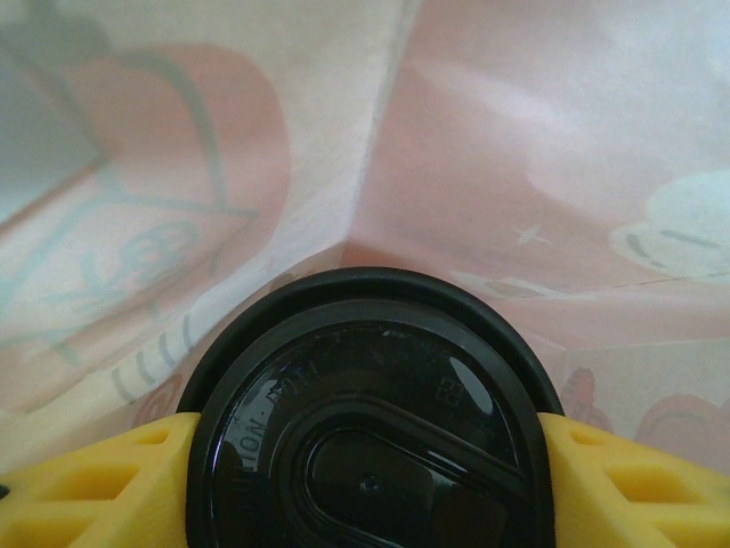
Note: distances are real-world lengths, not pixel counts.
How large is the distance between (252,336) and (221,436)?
0.02 meters

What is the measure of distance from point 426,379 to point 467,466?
0.02 meters

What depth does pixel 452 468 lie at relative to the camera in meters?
0.08

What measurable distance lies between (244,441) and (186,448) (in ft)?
0.04

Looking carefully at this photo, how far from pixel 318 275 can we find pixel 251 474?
0.140ft

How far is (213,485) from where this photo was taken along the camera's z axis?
0.08 m

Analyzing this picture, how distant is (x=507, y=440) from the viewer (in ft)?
0.28

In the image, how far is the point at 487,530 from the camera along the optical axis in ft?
0.27

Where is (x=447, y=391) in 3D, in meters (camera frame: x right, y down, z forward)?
(0.017, 0.023, 0.088)

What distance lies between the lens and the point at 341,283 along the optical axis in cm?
10.0

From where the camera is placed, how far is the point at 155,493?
71 mm

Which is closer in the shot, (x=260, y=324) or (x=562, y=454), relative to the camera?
(x=562, y=454)

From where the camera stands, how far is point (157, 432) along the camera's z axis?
0.08 m

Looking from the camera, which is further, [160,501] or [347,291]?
[347,291]

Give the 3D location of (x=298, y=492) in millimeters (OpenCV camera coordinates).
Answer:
(-11, 41, 84)

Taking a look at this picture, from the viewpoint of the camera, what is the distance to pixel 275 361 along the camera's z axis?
0.09m

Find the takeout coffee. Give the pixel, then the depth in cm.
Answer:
(363, 377), 8.8 cm
